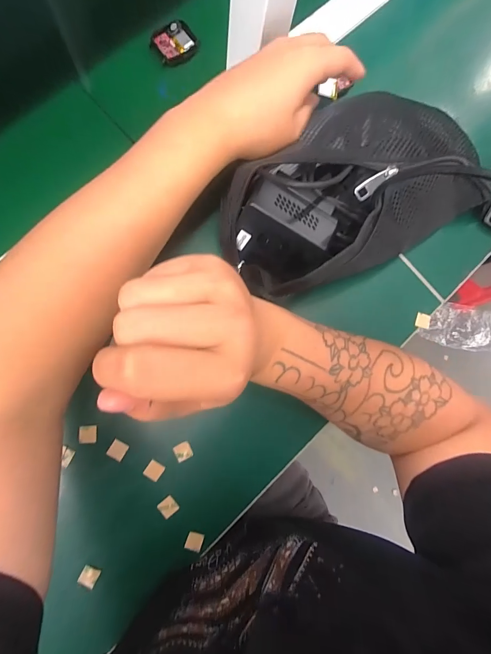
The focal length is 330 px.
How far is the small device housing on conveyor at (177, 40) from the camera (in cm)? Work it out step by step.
Endpoints: (162, 27), (187, 60)
Real size ≈ 4.4 cm
Size in pixels = √((187 - 162)² + (60 - 27)²) = 41 px
Depth = focal length × real size / size in pixels = 330 × 4.4 / 41 = 35.4 cm
